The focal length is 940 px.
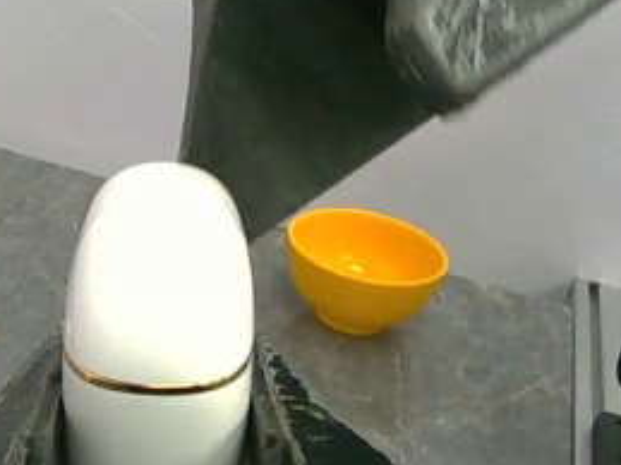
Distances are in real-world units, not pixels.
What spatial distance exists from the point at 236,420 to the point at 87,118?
0.78m

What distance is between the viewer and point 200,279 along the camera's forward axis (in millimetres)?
108

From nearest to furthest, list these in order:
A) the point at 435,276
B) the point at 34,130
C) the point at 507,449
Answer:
the point at 507,449, the point at 435,276, the point at 34,130

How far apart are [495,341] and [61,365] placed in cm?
59.8

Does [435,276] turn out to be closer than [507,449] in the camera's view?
No

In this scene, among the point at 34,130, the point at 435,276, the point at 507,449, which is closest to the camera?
the point at 507,449

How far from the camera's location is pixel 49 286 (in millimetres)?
640

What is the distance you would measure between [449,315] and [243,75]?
1.765 ft

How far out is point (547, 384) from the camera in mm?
657

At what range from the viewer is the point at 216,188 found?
124mm

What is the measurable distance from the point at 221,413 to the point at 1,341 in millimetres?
500

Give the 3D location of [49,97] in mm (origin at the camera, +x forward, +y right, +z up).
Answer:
(855, -244, 127)

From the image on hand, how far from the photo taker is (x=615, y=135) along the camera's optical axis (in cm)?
76.7

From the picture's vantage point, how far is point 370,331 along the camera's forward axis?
66.1 cm

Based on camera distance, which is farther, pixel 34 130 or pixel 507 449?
pixel 34 130

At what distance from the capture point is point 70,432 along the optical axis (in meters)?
0.11

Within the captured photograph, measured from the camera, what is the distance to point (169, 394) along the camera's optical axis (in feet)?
0.34

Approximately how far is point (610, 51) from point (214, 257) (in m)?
0.69

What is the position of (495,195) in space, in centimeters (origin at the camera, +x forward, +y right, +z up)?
(80.2, 14.9, 3.0)

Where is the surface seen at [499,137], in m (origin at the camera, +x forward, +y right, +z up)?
(0.783, 0.149, 0.076)

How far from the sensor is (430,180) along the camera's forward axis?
807 mm

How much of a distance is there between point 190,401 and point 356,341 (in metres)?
0.56

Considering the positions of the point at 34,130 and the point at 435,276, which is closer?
the point at 435,276
